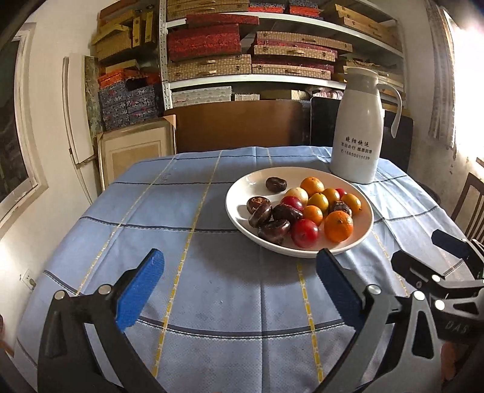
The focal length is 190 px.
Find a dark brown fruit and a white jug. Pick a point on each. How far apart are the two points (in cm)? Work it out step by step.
Dark brown fruit: pixel (276, 184), depth ≈ 36.1 cm
White jug: pixel (358, 131), depth ≈ 35.5 cm
Difference in the image plane ≈ 25.0 cm
Depth difference = 36.1 − 35.5 = 0.6 cm
Distance = √(difference in the image plane² + depth difference²) = √(25.0² + 0.6²) = 25.0 cm
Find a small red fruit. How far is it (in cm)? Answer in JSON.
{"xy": [305, 232], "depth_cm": 22.5}
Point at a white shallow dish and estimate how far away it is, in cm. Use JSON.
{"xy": [251, 184], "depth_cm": 37.7}
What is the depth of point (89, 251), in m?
0.24
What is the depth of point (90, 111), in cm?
94.8
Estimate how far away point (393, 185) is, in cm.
38.6
